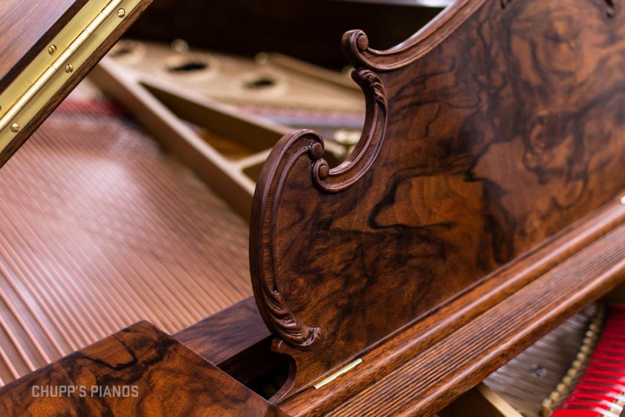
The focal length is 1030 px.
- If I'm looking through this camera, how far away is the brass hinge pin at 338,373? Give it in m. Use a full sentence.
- The brass hinge pin at 338,373 appears at a camera distance of 0.802m.
